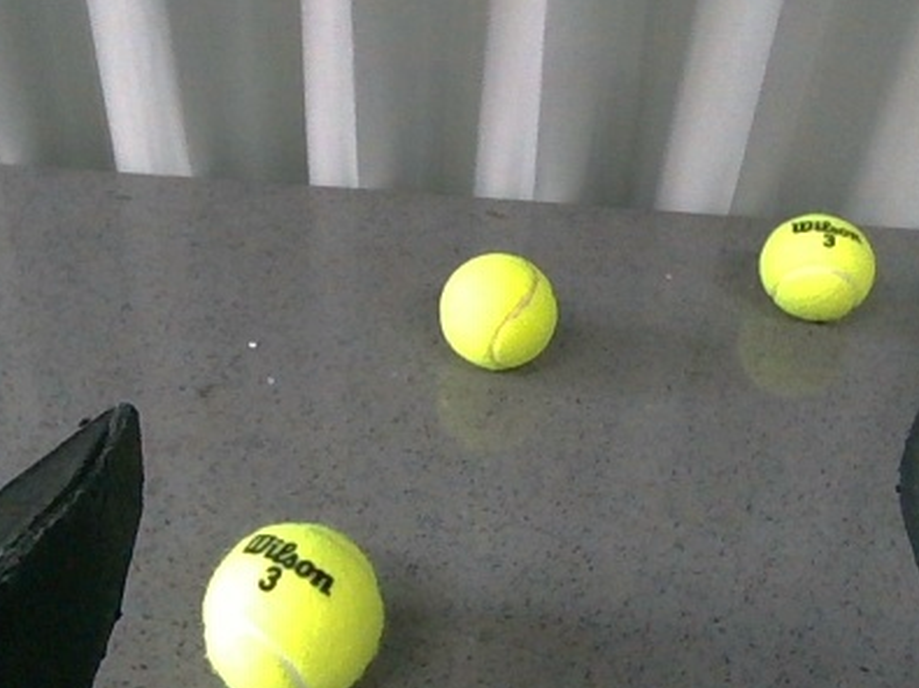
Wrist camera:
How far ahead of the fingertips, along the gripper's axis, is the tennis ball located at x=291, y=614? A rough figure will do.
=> 14 cm
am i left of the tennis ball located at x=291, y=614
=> no
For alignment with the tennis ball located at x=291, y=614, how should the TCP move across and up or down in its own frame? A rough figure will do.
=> left 6 cm, then down 21 cm
